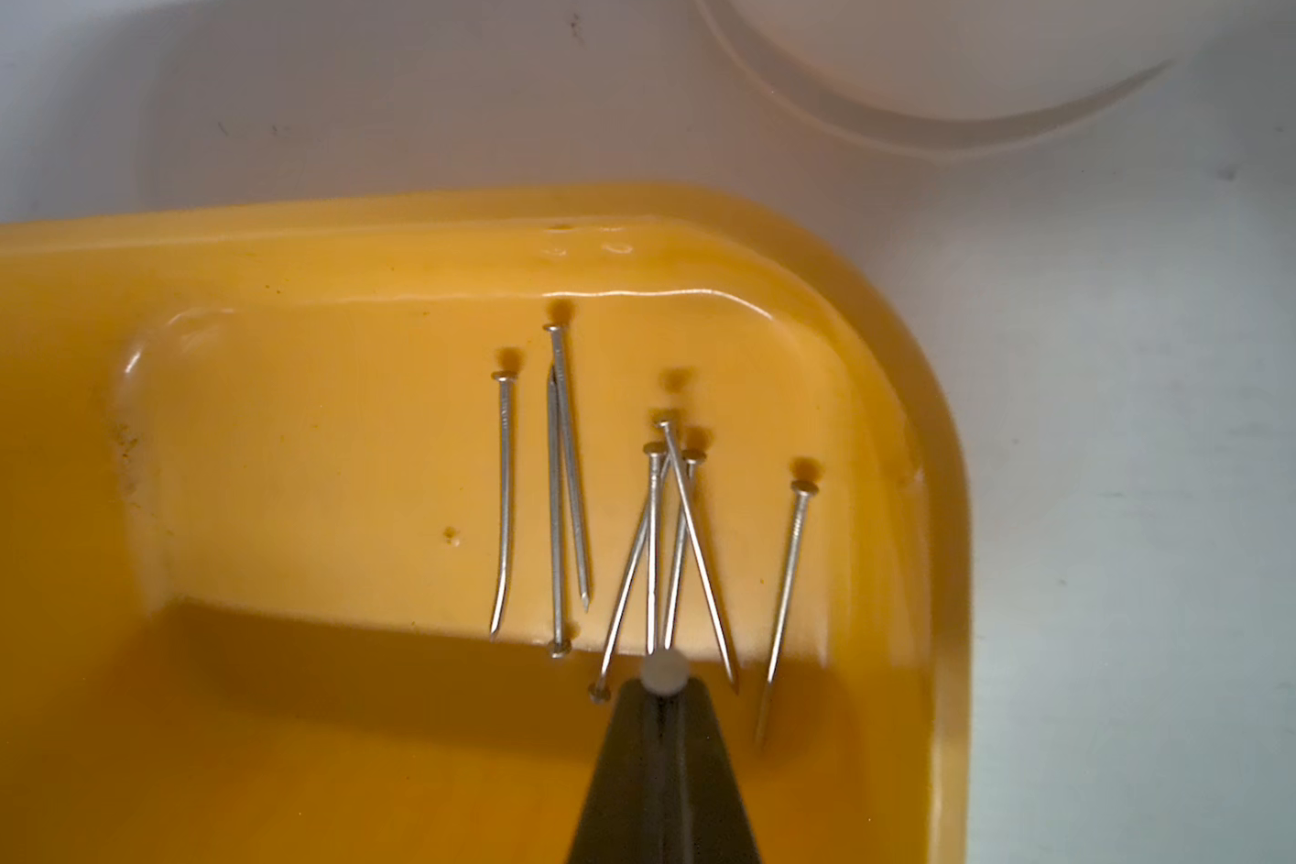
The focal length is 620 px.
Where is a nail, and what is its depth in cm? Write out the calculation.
Position in the image: (557, 333)
Endpoints: (553, 324), (590, 601)
Apparent size = √((590 − 553)² + (601 − 324)²) = 279 px
Physical size ≈ 7.2 cm
Depth = focal length × physical size / apparent size = 620 × 7.2 / 279 = 16.0 cm
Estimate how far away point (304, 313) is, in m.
0.177
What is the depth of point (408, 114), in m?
0.165
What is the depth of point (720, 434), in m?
0.157
